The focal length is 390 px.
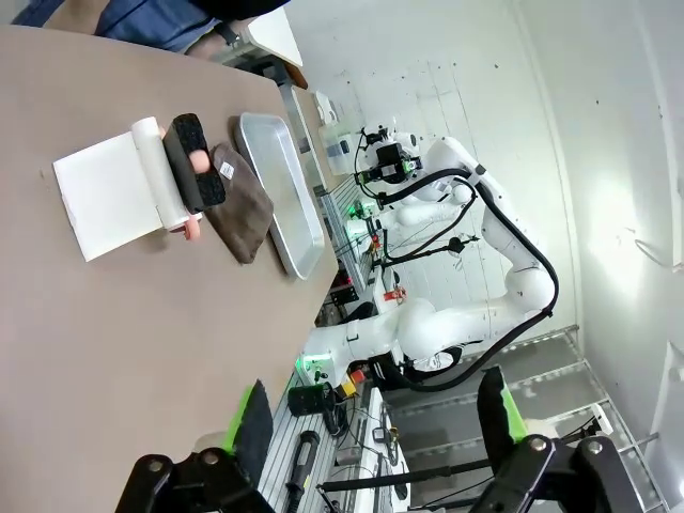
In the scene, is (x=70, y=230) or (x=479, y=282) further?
(x=479, y=282)

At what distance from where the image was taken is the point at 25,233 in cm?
24.9

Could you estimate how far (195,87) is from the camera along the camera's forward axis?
0.590 metres

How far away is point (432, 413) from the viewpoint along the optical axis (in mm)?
3821

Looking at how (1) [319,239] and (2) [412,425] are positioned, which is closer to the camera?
(1) [319,239]

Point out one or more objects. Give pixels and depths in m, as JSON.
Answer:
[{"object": "table", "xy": [97, 322], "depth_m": 0.312}, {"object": "lint roller", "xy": [176, 176], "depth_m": 0.334}]

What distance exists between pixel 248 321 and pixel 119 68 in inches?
16.43

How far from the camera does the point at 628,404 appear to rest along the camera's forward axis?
270.7 centimetres

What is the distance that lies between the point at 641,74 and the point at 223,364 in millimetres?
2643

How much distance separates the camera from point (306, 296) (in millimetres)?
867

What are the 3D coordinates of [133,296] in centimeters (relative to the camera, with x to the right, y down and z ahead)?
(-22.0, 3.6, 36.7)

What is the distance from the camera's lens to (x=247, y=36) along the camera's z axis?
955 mm

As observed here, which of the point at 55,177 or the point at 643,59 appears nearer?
the point at 55,177

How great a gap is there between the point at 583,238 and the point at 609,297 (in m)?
0.662

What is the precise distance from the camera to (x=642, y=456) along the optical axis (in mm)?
2276

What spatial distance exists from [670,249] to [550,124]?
1.818m

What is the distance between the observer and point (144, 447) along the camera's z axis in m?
0.318

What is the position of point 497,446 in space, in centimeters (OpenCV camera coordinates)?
(4.5, 5.3, 9.7)
